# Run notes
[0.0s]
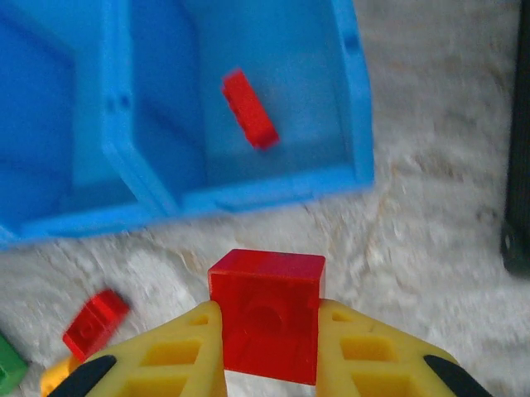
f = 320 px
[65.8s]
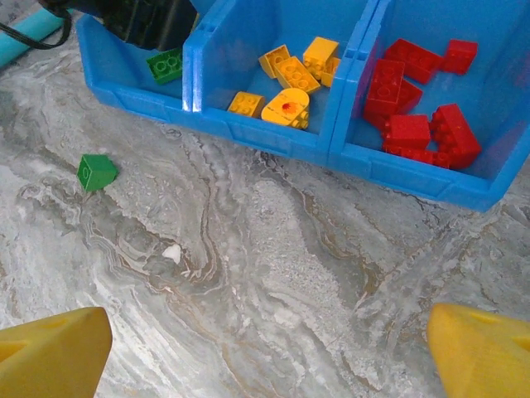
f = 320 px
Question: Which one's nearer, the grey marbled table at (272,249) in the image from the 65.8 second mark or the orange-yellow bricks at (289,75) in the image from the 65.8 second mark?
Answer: The grey marbled table

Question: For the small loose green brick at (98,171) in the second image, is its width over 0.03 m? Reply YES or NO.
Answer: YES

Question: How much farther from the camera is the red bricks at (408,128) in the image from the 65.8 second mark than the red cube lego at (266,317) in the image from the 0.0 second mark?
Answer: 0.248 m

